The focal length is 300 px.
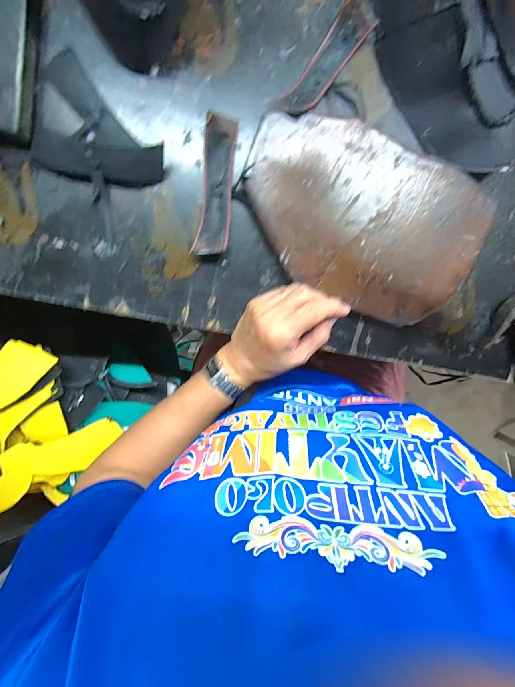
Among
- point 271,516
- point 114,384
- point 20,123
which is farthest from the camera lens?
point 114,384

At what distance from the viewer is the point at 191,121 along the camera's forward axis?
30.0cm

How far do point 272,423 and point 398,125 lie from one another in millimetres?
342

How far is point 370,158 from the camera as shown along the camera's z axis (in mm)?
307

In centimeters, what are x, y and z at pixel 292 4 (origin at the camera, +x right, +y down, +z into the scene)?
(3.4, -33.1, 29.2)

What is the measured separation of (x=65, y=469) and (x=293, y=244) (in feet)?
1.727

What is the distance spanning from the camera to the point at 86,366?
48.4 centimetres

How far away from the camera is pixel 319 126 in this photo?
0.298 meters

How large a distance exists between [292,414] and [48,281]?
28.6 centimetres

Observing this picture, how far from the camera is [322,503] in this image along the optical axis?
0.194 m

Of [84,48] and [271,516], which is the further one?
[84,48]

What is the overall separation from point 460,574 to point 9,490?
0.657 meters

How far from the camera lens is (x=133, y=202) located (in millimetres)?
306

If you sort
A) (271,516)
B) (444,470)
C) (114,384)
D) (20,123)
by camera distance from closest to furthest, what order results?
(271,516) < (444,470) < (20,123) < (114,384)

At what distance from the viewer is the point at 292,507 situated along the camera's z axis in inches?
7.47

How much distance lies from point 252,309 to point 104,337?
0.361 metres

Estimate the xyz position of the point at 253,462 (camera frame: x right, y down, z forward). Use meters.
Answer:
(-0.003, 0.089, 0.223)

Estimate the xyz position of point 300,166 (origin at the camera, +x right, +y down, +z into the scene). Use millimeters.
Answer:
(43, -178, 302)

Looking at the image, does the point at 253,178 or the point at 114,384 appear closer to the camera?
the point at 253,178

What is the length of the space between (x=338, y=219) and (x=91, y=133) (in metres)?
0.252

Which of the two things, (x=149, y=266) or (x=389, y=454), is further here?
(x=149, y=266)

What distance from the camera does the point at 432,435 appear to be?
0.809 ft

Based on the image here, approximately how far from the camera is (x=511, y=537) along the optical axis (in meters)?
0.176
